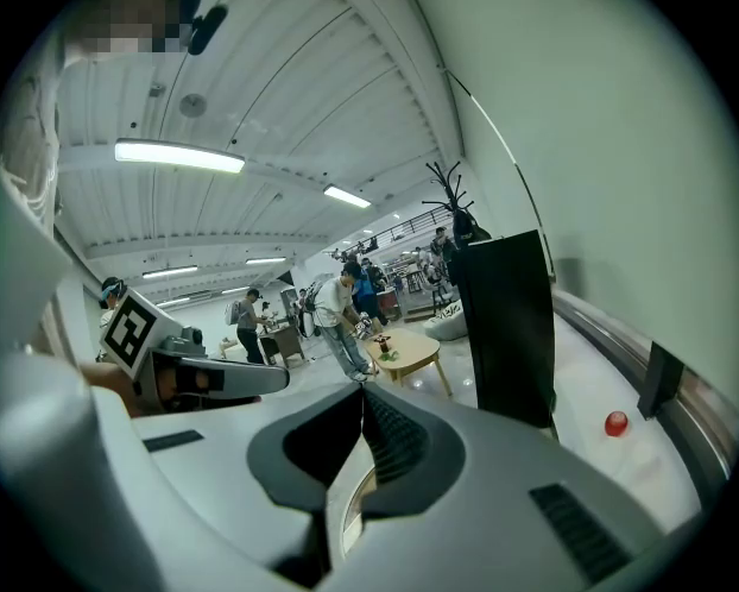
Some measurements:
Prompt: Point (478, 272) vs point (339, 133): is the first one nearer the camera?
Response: yes

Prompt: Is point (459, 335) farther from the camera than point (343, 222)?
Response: no

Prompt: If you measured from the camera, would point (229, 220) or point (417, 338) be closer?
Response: point (417, 338)

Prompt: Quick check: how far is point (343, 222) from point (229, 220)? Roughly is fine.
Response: 2.7 meters

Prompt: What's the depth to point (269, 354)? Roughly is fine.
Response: 3.6 meters

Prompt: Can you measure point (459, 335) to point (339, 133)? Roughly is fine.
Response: 3.0 meters

